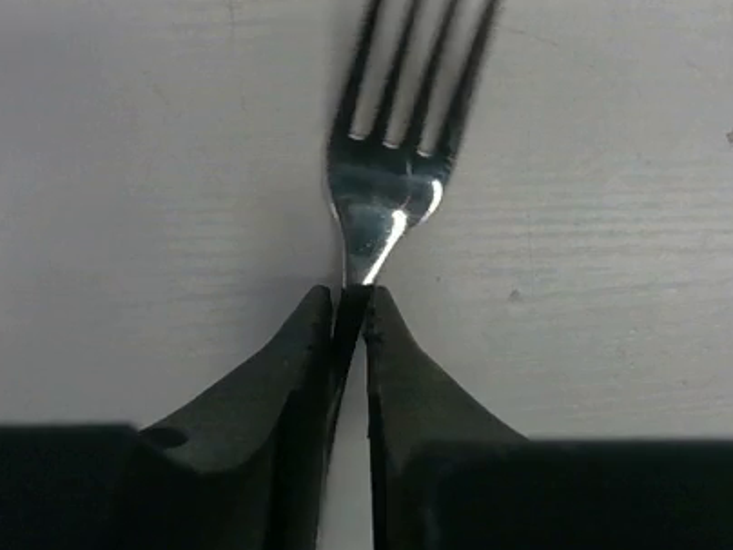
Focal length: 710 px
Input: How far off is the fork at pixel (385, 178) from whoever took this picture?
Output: 14.1 cm.
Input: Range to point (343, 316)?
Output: 12.7 cm.
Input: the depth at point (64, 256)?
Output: 14.9 cm.
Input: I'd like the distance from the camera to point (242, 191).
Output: 14.4 cm.
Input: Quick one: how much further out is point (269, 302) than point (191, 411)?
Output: 6.6 cm.
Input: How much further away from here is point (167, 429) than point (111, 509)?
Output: 4.6 cm.
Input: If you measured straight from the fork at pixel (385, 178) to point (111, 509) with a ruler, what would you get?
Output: 11.3 cm.
